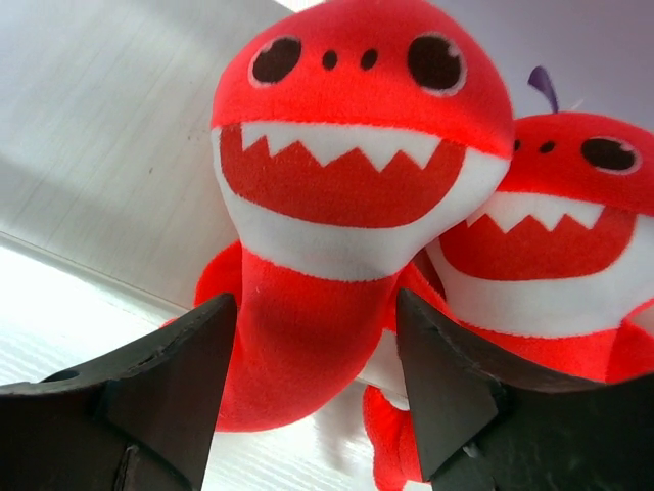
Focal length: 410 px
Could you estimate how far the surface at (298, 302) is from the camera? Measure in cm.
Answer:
About 15 centimetres from the camera.
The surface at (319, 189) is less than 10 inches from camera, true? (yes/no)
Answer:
yes
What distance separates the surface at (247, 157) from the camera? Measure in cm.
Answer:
Looks like 14 centimetres.
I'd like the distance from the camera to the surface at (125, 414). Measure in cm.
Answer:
It's roughly 7 centimetres from the lens.
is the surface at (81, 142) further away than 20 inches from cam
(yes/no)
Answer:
no
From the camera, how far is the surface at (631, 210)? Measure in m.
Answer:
Roughly 0.15 metres from the viewpoint.
